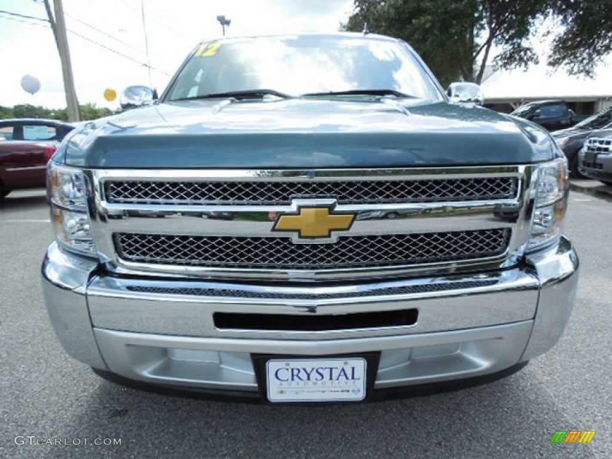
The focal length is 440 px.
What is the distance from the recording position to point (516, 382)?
7.44 feet

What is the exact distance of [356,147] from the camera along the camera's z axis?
4.73 feet

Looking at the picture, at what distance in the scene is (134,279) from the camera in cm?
155

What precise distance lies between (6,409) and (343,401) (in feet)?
5.44

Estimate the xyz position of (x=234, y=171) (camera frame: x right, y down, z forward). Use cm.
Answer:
(-23, -19, 143)

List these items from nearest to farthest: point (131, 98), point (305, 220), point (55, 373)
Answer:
point (305, 220)
point (55, 373)
point (131, 98)

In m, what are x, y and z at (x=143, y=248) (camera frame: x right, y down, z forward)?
(-0.58, 0.07, 1.56)

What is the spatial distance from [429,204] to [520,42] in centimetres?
2101

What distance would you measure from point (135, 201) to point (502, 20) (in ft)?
66.4

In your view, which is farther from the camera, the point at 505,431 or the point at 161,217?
the point at 505,431

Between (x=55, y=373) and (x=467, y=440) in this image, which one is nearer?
(x=467, y=440)

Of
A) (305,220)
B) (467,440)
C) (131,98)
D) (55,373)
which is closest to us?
(305,220)

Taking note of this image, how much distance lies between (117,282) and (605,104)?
97.1 feet

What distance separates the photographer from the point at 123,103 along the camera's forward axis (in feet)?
9.98

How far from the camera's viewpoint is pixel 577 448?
181cm

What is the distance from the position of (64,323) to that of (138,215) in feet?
1.67

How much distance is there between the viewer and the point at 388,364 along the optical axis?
159cm

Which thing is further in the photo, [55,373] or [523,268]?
[55,373]

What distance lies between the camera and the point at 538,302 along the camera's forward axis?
1555 mm

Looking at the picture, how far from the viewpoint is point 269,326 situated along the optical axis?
1.51 meters

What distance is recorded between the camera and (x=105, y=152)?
1500mm

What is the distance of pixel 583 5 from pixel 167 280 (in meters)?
20.3

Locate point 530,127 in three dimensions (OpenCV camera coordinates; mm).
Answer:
(911, -416, 1777)
